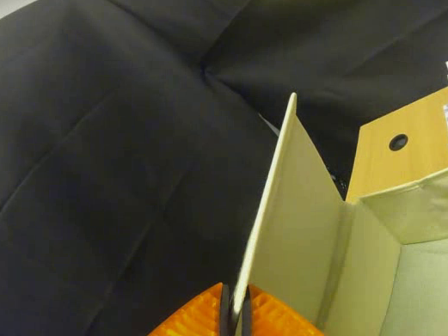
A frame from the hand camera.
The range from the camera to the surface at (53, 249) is 587 millimetres.
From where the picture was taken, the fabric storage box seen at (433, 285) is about 309 millimetres away.
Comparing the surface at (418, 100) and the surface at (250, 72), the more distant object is the surface at (250, 72).
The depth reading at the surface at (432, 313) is 277 millimetres.
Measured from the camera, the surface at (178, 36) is 908 millimetres away.
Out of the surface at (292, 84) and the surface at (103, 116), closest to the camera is the surface at (103, 116).
